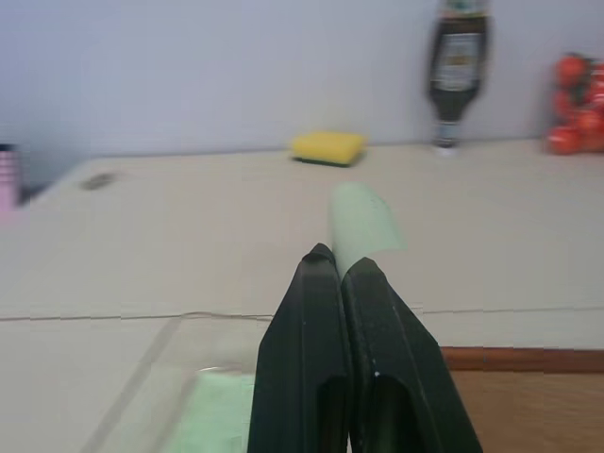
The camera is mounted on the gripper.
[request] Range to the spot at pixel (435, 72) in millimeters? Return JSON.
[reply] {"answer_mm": 531}
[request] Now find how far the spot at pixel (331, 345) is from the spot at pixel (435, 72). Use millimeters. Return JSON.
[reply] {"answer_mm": 561}
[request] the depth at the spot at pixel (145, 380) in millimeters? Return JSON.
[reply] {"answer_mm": 268}
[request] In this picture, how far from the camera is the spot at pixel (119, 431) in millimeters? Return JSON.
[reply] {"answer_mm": 236}
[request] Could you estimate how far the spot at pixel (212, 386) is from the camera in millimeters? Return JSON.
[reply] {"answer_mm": 256}
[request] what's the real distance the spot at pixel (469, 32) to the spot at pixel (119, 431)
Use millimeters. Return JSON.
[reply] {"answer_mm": 581}
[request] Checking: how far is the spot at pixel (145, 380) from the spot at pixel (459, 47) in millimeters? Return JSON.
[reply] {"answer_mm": 540}
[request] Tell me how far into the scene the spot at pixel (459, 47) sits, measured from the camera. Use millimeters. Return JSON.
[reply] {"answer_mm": 505}
